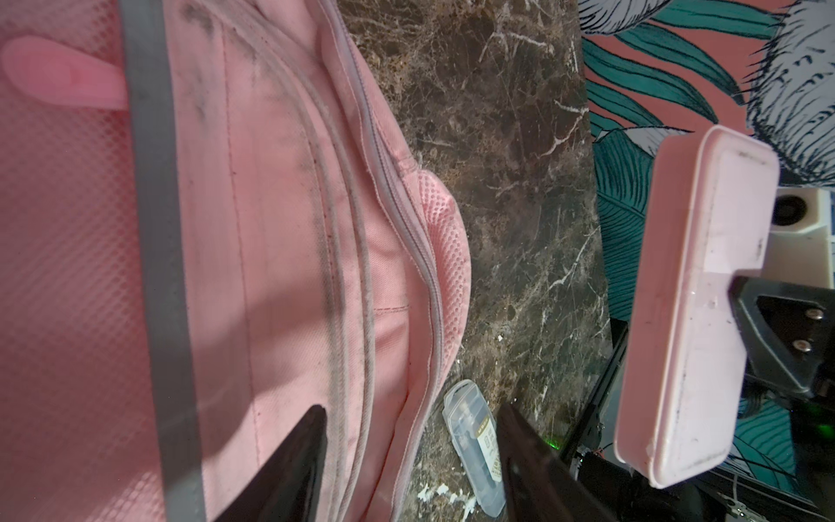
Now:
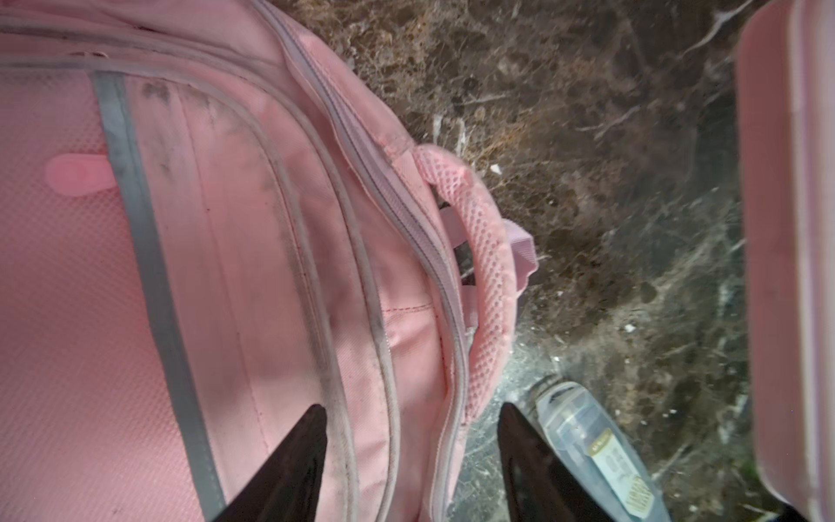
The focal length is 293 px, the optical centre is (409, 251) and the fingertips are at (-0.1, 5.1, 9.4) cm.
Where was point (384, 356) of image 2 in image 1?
[371, 352]
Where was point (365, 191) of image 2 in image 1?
[377, 195]
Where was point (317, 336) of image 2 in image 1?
[335, 328]
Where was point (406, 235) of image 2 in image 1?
[410, 243]
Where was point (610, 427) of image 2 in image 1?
[488, 414]
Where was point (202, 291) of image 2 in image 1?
[218, 267]
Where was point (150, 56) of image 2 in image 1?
out of view
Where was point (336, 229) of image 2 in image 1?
[346, 225]
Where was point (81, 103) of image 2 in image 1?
out of view
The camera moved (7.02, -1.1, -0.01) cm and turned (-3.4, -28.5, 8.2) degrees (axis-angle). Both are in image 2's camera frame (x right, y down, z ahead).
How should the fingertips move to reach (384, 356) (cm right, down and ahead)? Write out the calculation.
Same point in image 1: (371, 352)
Lens distortion: small
With the camera's turn undone = (371, 352) rotated by (3.4, 28.5, -8.2) degrees = (536, 333)
Disparity in x = 536 - 384 = 152 px
Pixels from centre = 536 - 409 = 127 px
Depth = (focal length · move right - pixels from centre · move ahead) / disparity = (293 · 7.02 - 127 · (-0.01)) / 152 = (2056.86 - (-1.27)) / 152 = 2058.13 / 152 = 13.5 cm
Right of the camera ≈ -1.2 cm
Down from the camera ≈ 4.5 cm
From the fingertips = (right, down, depth) - fingertips = (-1.2, 4.5, 13.5) - (-0.1, 5.1, 9.4) = (-1.1, -0.6, 4.1) cm
If I closed now, would that point be between the fingertips? no
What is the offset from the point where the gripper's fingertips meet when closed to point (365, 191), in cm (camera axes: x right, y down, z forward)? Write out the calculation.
Same point in image 1: (377, 195)
Lens distortion: small
With the camera's turn undone = (377, 195) rotated by (3.4, 28.5, -8.2) degrees = (519, 166)
Disparity in x = 519 - 365 = 154 px
Pixels from centre = 519 - 409 = 110 px
Depth = (focal length · move right - pixels from centre · move ahead) / disparity = (293 · 7.02 - 110 · (-0.01)) / 154 = (2056.86 - (-1.1)) / 154 = 2057.96 / 154 = 13.4 cm
Right of the camera = (x - centre x) · depth / focal length = (365 - 409) · 13.4 / 293 = -2.0 cm
Down from the camera = (y - centre y) · depth / focal length = (191 - 251) · 13.4 / 293 = -2.7 cm
From the fingertips = (right, down, depth) - fingertips = (-2.0, -2.7, 13.4) - (-0.1, 5.1, 9.4) = (-1.9, -7.8, 4.0) cm
If I closed now, would that point be between the fingertips? no
